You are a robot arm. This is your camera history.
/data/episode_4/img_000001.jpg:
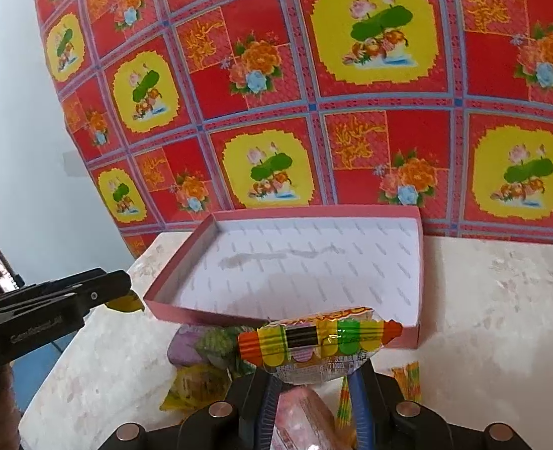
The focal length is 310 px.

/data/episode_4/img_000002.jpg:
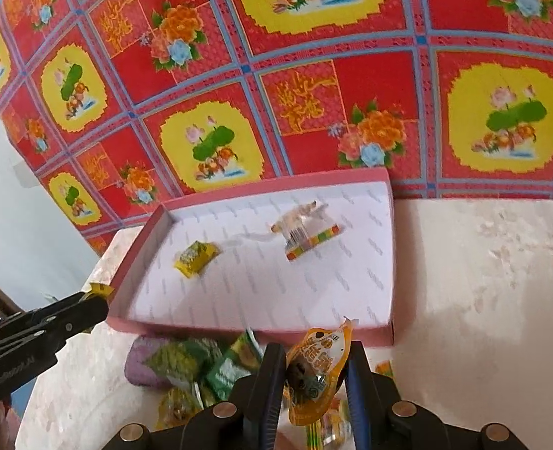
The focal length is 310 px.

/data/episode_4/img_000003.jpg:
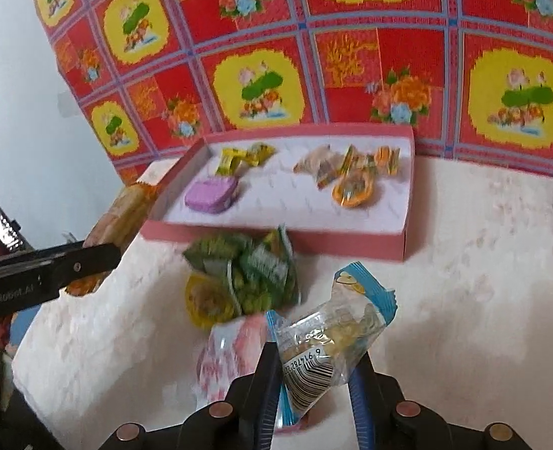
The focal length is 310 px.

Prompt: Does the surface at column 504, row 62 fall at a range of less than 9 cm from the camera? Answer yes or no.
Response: No.

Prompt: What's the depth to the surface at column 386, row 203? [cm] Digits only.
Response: 27.0

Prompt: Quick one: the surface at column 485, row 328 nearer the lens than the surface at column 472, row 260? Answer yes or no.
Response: Yes.

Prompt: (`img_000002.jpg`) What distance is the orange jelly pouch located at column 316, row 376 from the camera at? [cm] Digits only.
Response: 10.2

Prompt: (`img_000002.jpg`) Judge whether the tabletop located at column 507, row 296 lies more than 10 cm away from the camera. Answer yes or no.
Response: Yes.

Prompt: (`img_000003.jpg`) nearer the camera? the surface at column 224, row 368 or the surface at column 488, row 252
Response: surface at column 224, row 368

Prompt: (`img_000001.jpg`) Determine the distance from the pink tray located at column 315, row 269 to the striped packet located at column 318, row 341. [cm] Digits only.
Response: 24.0

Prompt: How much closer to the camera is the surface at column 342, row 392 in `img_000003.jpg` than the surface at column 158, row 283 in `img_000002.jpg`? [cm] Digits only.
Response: 15.3

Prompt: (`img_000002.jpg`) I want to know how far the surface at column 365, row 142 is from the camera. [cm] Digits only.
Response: 27.1

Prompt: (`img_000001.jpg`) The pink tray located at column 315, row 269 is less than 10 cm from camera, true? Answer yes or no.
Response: No.

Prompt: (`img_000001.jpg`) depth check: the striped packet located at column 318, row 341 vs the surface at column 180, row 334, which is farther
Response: surface at column 180, row 334

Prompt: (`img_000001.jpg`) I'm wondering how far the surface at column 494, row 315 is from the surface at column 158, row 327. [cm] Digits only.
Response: 34.3

